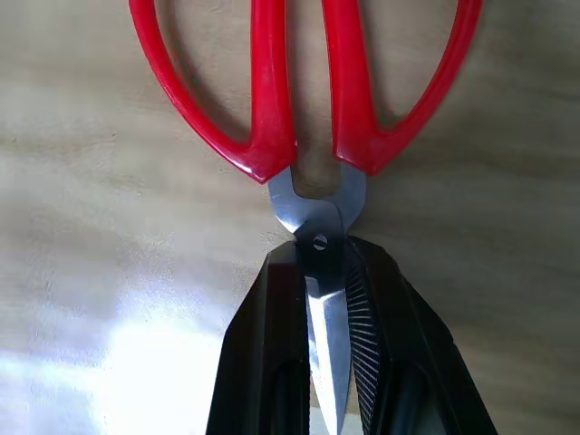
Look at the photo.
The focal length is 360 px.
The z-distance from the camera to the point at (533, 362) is 108 millimeters.
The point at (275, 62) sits 95 millimeters from the camera.
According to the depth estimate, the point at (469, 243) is 104 millimeters from the camera.
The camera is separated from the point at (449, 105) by 99 millimeters.
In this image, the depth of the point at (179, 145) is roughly 103 millimeters.
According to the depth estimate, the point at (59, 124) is 104 millimeters from the camera.
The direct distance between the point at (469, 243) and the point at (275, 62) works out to 75 millimeters.
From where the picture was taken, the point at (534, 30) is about 97 millimeters away.
